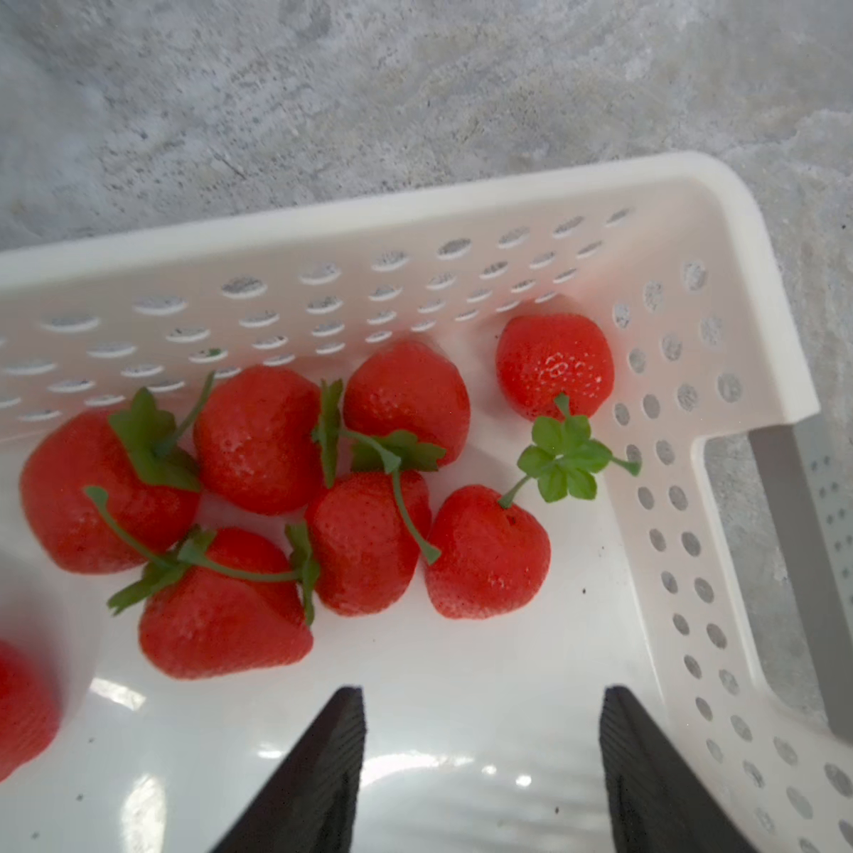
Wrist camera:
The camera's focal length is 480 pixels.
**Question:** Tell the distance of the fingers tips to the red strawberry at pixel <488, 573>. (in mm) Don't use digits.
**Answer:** Forty-four millimetres.

